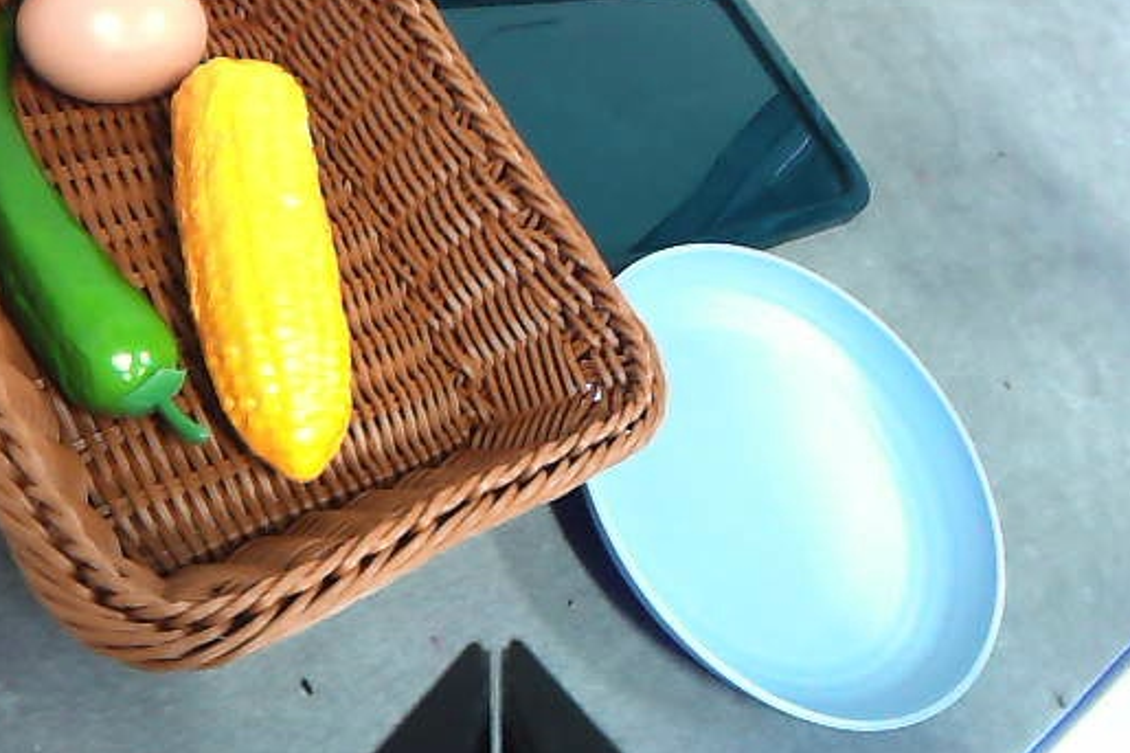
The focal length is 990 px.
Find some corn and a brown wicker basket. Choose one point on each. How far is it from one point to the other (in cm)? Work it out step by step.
Corn: at (260, 264), depth ~ 28.6 cm
Brown wicker basket: at (457, 273), depth ~ 34.7 cm
Gap across the image ~ 5.5 cm
Depth gap = 34.7 - 28.6 = 6.1 cm
Straight-line distance = sqrt(gap across the image**2 + depth gap**2) = sqrt(5.5**2 + 6.1**2) = 8.2 cm
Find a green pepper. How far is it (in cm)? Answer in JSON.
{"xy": [42, 251], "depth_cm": 27.2}
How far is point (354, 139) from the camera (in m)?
0.366
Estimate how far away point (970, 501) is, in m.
0.422
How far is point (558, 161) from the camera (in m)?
0.435
